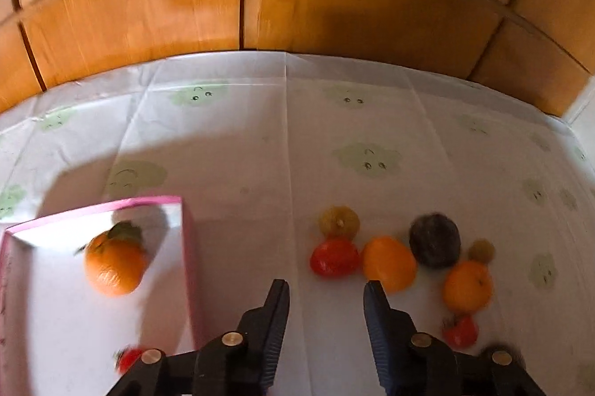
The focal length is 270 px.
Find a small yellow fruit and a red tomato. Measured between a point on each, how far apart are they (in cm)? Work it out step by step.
Small yellow fruit: pixel (338, 221), depth: about 18.3 cm
Red tomato: pixel (335, 257), depth: about 16.9 cm
Difference in the image plane: about 2.2 cm
Depth difference = 18.3 - 16.9 = 1.4 cm
Total distance = sqrt(difference in the image plane^2 + depth difference^2) = sqrt(2.2^2 + 1.4^2) = 2.6 cm
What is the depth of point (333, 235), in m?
0.182
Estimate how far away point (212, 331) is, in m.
0.146
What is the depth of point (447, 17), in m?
0.298
